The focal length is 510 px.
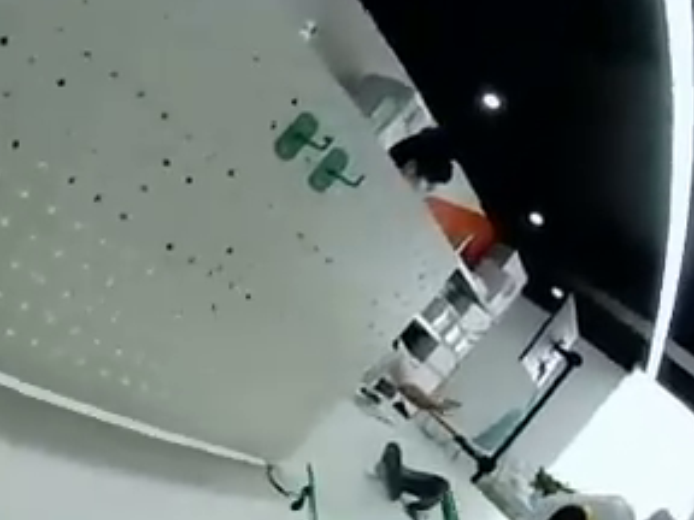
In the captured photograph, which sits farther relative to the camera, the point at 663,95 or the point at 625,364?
the point at 625,364

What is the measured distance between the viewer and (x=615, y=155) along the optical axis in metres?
3.18

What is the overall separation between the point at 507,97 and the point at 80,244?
146.37 inches

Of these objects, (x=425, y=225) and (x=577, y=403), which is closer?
(x=425, y=225)

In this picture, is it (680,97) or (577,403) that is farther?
(577,403)

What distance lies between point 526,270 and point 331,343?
547.1cm

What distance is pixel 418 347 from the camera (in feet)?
15.57

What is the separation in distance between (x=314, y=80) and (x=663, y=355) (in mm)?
5590

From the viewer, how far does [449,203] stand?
464.1 cm

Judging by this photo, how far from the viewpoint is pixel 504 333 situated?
5656 mm

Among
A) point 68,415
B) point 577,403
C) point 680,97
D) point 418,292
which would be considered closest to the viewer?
point 68,415

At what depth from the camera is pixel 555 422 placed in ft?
16.77

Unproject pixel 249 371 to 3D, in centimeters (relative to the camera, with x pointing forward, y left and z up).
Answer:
(52.5, 10.3, -11.8)

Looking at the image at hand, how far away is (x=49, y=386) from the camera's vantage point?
0.38 metres

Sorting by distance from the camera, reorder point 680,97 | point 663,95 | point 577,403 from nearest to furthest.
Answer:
point 680,97 → point 663,95 → point 577,403

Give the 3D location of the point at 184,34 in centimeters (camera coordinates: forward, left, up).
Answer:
(32.4, 11.0, 16.3)

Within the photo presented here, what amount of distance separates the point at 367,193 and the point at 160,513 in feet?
1.17

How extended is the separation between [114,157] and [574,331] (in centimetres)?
239.9

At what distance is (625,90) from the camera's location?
8.632 feet

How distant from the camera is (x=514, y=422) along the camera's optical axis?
2.12m

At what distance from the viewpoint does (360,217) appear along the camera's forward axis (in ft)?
1.70

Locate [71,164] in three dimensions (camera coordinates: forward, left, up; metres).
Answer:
(0.316, 0.190, 0.072)

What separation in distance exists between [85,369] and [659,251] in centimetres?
427.4
